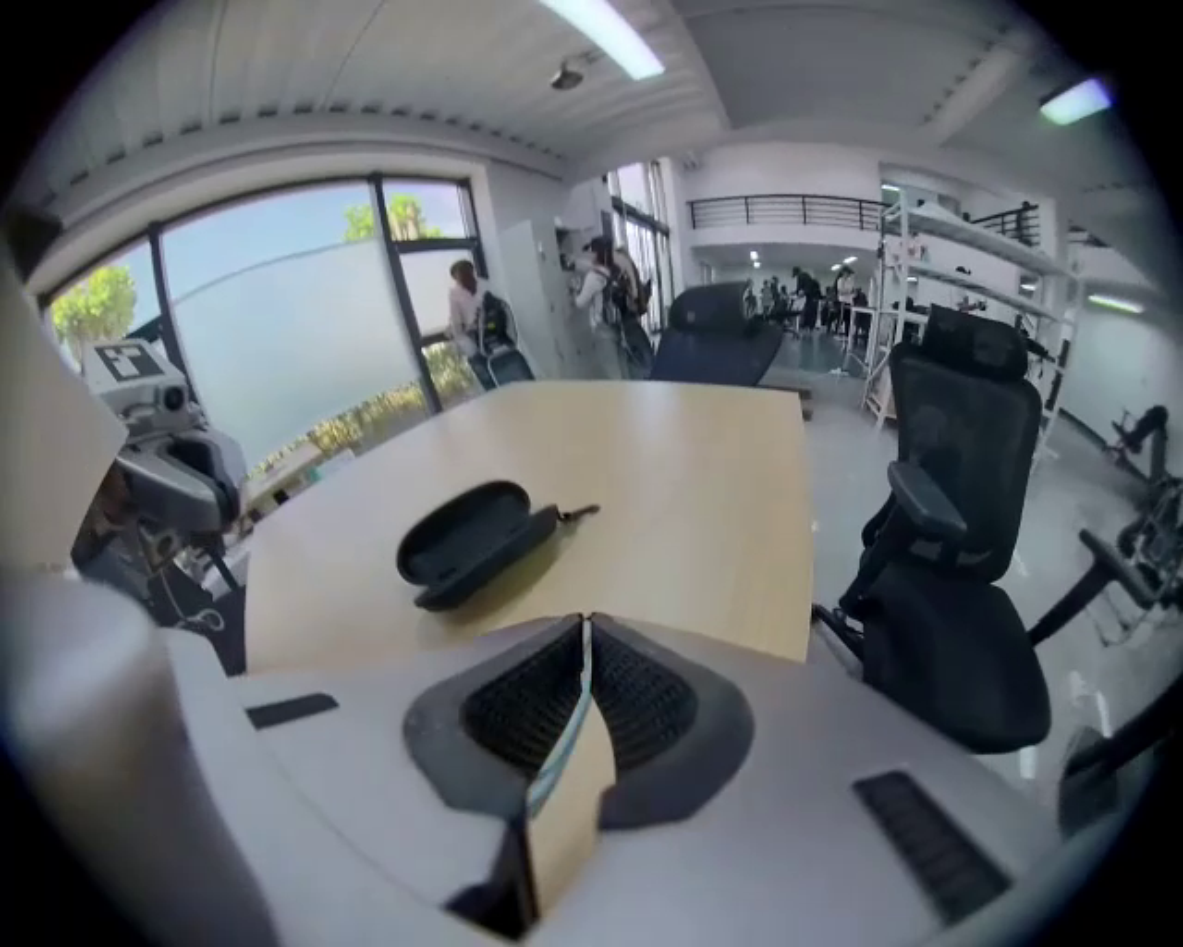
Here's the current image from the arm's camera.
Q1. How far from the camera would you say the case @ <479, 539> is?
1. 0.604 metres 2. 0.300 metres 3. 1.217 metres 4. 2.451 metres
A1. 2

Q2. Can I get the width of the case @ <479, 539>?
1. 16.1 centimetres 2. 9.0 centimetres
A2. 1

